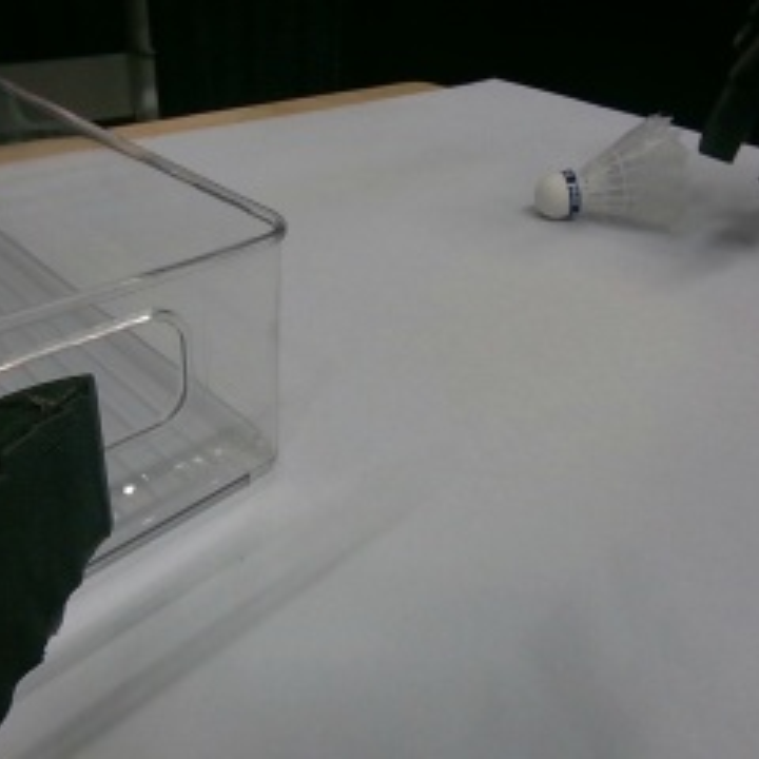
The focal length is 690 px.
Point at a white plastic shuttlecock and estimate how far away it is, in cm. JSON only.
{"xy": [627, 185], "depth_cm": 39.8}
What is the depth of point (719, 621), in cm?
18.1
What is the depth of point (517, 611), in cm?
17.7
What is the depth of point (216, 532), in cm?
18.9
